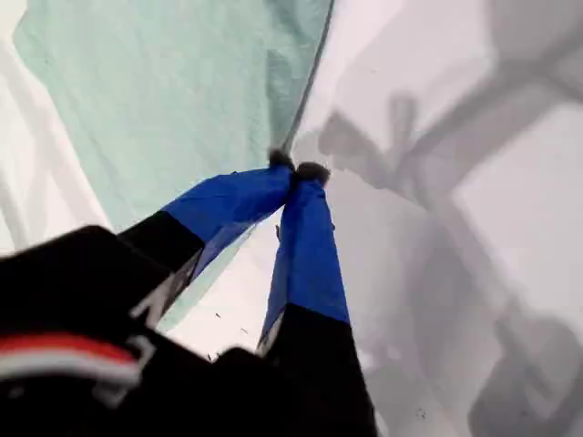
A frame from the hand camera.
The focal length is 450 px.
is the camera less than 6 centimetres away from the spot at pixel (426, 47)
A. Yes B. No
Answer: B
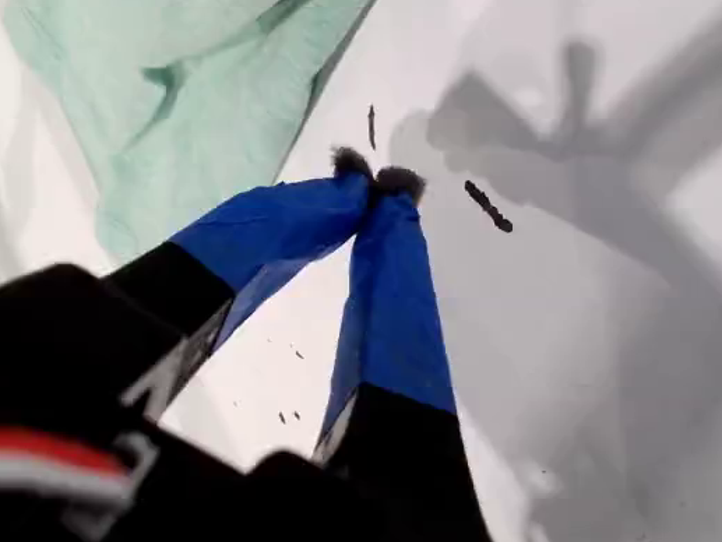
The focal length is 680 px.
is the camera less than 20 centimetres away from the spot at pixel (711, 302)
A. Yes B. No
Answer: A
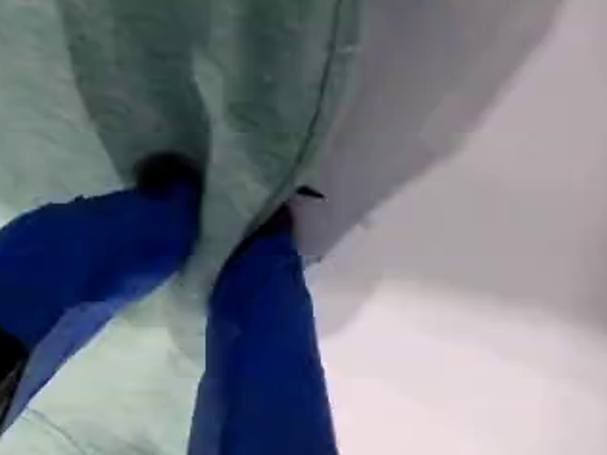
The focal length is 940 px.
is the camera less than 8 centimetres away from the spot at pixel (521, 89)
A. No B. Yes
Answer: A
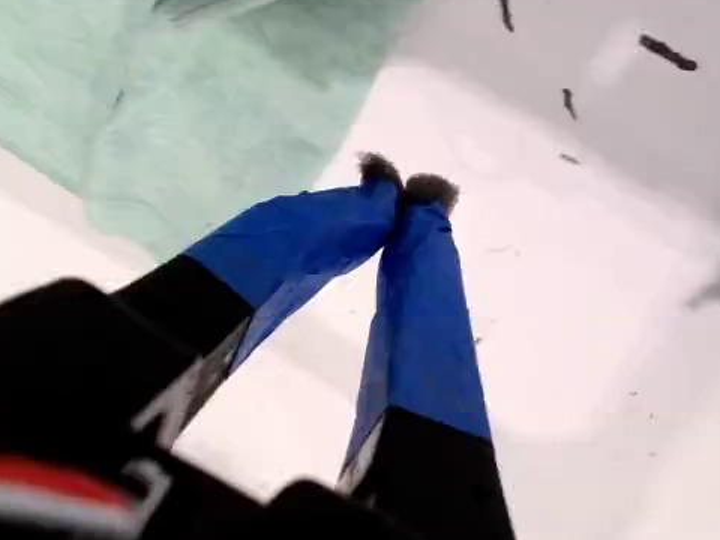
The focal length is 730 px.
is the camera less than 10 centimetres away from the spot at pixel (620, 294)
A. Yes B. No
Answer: B
